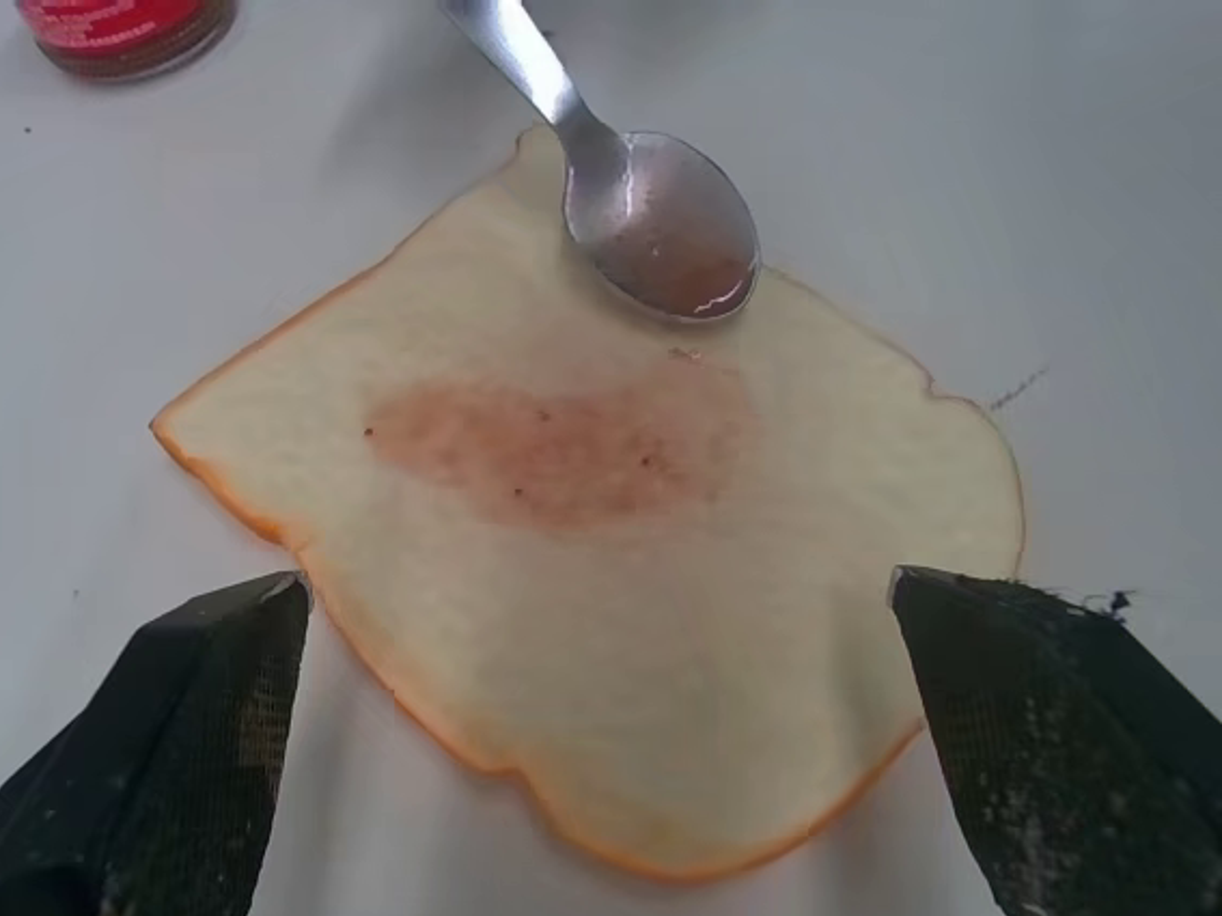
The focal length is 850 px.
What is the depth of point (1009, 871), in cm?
7.6
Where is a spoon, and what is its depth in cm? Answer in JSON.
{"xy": [658, 220], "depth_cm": 16.3}
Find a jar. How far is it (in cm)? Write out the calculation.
Pixel: (89, 37)
Edge pixels: (35, 39), (216, 39)
Apparent size = 216 − 35 = 181 px
Actual size ≈ 4.7 cm
Distance = focal length × actual size ÷ apparent size = 850 × 4.7 ÷ 181 = 22.1 cm
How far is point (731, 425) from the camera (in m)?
0.153
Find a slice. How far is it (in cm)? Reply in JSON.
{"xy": [606, 537], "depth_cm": 14.6}
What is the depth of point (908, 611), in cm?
10.1
